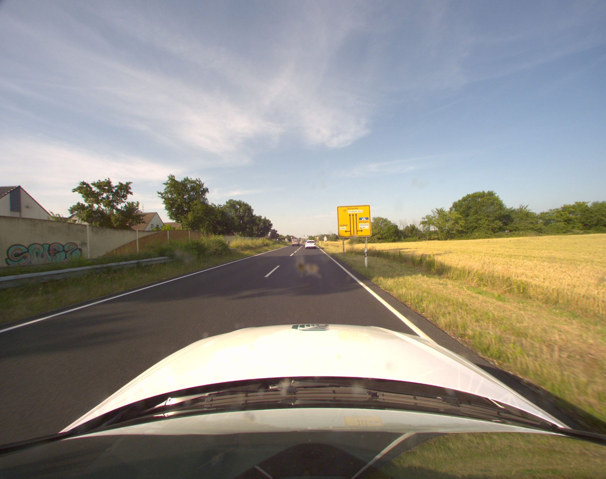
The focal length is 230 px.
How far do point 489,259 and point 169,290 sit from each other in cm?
1792

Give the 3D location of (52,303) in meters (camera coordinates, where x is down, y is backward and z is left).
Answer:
(1.65, -5.80, 6.51)

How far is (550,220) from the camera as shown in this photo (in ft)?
247

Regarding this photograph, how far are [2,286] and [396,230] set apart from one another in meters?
64.8

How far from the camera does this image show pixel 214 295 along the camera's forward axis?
250 inches

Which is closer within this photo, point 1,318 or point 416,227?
point 1,318

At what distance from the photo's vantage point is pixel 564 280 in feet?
24.7

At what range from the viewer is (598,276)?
8098 millimetres

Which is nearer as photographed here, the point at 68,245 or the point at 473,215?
the point at 68,245

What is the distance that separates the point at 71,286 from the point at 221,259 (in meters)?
10.5

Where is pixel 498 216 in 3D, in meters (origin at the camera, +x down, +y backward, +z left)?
(-6.73, -71.18, -59.94)

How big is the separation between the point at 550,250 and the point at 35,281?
32.2 m

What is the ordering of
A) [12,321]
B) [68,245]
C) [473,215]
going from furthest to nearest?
[473,215]
[68,245]
[12,321]

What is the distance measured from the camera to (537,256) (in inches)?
611

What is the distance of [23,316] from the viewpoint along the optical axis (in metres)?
4.98

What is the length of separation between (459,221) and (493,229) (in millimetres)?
16888

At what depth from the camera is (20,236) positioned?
1600 cm

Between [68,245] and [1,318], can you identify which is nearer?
[1,318]

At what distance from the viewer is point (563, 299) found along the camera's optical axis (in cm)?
637

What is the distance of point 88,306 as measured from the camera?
212 inches

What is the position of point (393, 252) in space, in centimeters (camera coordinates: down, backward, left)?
(115, -1870, -714)

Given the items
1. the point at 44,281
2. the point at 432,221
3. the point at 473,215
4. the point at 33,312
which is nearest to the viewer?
the point at 33,312

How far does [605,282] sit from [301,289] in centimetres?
921
